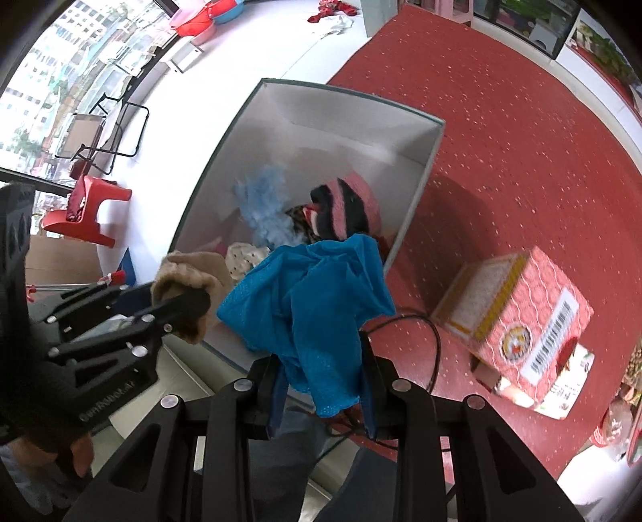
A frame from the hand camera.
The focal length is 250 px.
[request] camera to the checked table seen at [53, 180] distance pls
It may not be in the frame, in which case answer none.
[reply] none
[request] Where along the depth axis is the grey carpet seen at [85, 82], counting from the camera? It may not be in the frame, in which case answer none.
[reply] none
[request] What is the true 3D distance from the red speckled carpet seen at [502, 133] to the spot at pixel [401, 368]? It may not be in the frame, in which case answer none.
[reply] 0.344 m
